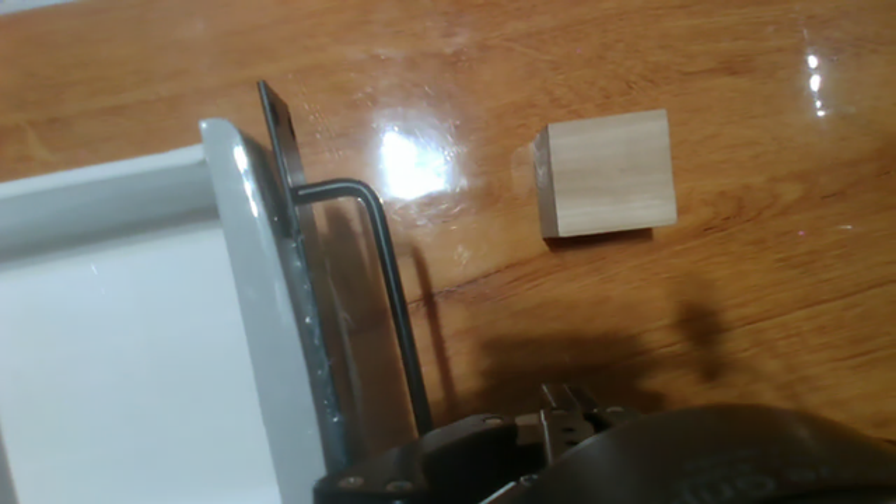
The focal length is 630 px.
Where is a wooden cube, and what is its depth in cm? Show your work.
Pixel: (605, 154)
Edges: (598, 118), (610, 231)
Apparent size = √((610 - 598)² + (231 - 118)²) = 114 px
Actual size ≈ 5.7 cm
Depth = focal length × actual size / apparent size = 630 × 5.7 / 114 = 31.5 cm
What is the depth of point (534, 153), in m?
0.374
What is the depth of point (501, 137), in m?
0.375
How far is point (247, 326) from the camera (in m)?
0.187
